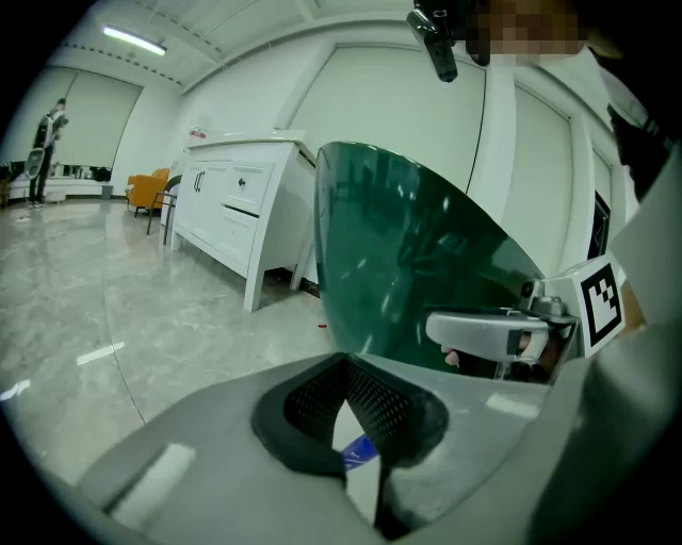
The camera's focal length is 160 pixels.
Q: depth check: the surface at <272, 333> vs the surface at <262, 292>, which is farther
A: the surface at <262, 292>
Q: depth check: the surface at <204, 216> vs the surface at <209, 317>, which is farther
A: the surface at <204, 216>
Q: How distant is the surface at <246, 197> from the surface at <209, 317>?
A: 51.6 centimeters
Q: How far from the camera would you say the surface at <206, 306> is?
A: 57.2 centimeters
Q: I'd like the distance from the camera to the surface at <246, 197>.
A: 57.6 centimeters
